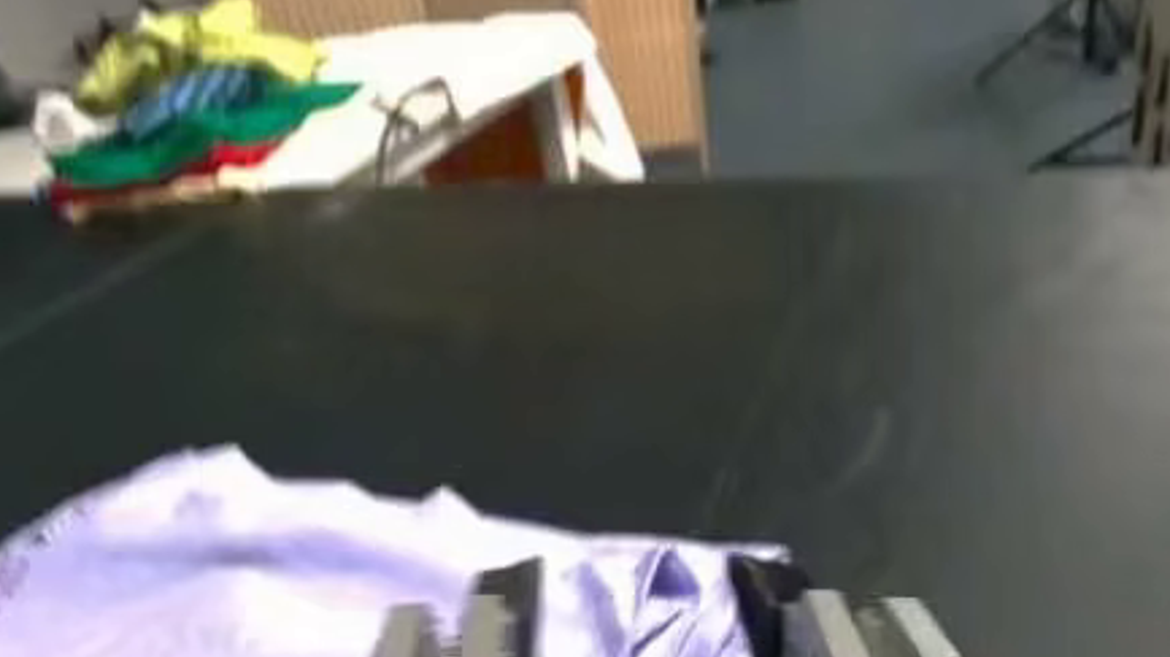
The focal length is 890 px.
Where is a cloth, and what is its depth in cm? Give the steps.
Location: (179, 41)
Edge pixels: (91, 67), (288, 35)
Size in the image = √((288 − 91)² + (67 − 35)²) = 200 px
Physical size ≈ 19.4 cm
Distance from the camera = focal length × physical size ÷ size in the image = 890 × 19.4 ÷ 200 = 86.3 cm
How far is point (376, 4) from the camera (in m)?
2.296
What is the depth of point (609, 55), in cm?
258.6
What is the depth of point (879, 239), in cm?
47.0
